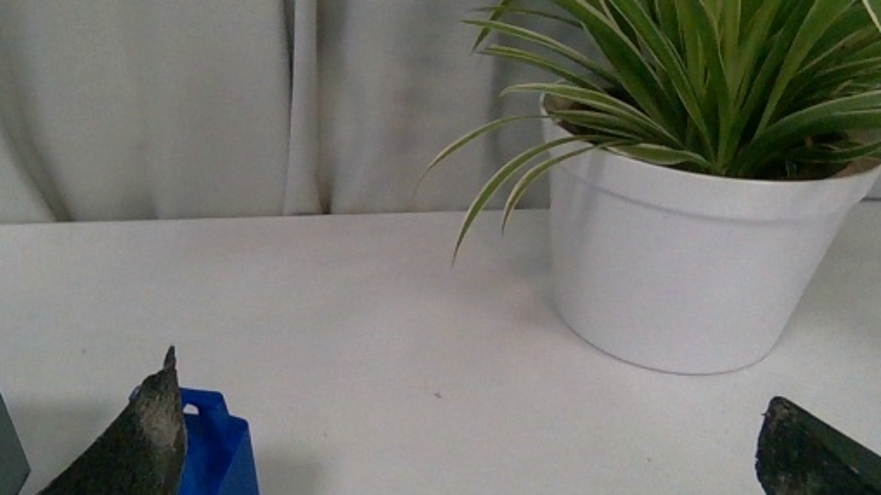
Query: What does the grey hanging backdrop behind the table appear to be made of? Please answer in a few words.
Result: Woven fabric
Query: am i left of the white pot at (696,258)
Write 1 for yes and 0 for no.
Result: 1
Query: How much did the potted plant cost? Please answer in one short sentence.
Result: The price of the plant cannot be determined from the photo.
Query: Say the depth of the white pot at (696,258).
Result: around 13.6 inches
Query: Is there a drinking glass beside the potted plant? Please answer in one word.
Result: No
